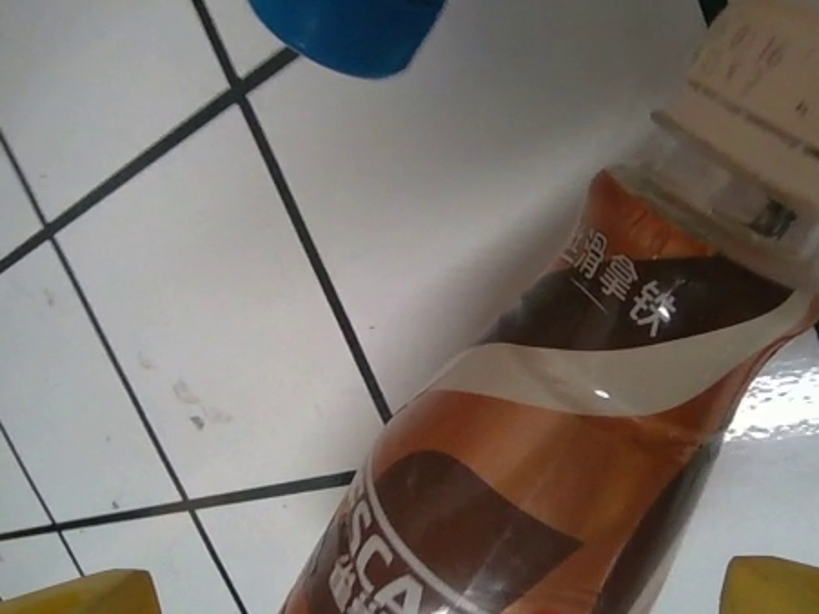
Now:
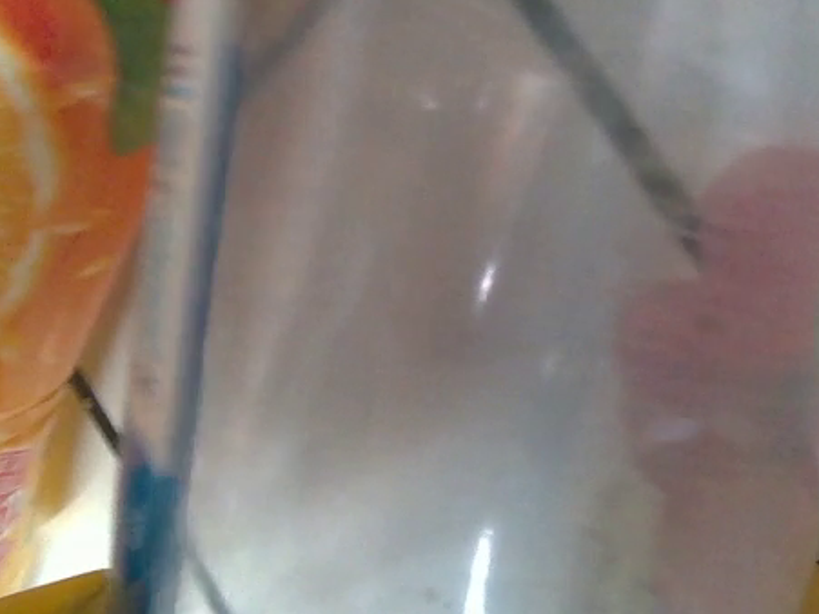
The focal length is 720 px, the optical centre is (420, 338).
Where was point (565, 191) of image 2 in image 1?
out of view
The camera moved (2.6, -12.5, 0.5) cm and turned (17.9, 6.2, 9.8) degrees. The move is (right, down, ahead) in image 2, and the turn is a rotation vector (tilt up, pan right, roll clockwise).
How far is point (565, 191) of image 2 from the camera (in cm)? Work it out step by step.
In image 1: out of view, so can't triangulate
Depth by eye ≈ 9.3 cm
